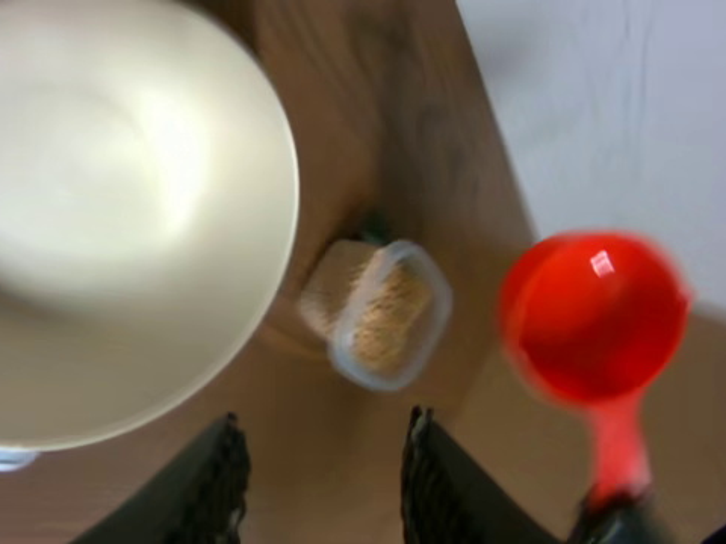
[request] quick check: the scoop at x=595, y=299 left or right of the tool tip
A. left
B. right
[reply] B. right
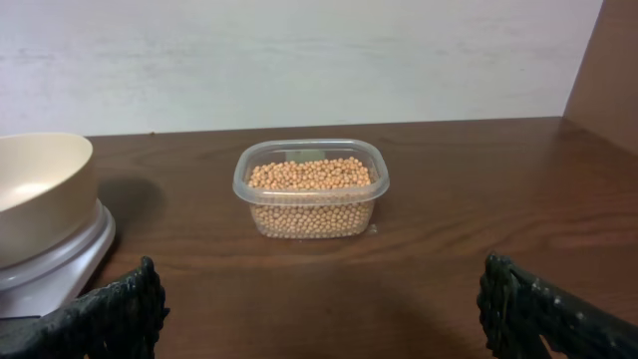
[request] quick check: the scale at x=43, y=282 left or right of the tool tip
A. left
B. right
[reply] A. left
